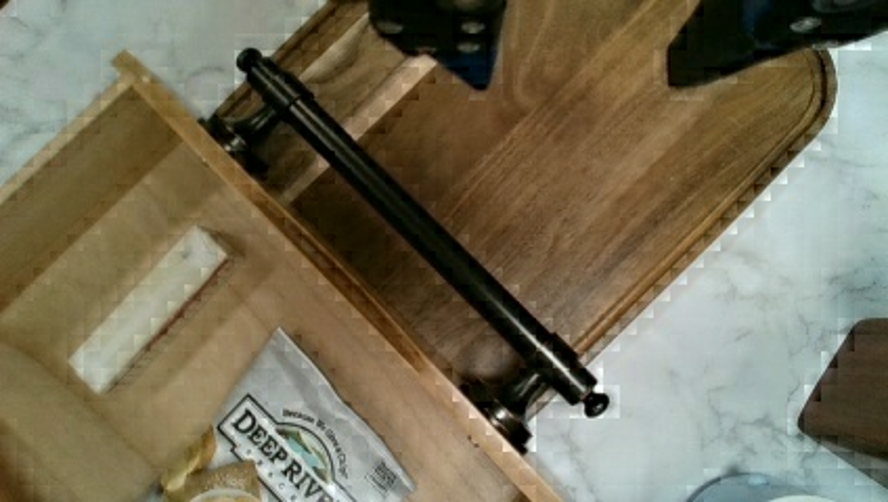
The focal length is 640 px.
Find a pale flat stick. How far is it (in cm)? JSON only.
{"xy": [147, 308], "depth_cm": 39.4}
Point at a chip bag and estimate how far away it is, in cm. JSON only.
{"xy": [304, 444], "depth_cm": 38.6}
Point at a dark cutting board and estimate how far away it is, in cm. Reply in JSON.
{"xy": [629, 178], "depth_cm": 44.5}
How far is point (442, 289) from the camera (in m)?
0.44
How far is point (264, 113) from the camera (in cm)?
38.9
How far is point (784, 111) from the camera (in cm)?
44.4
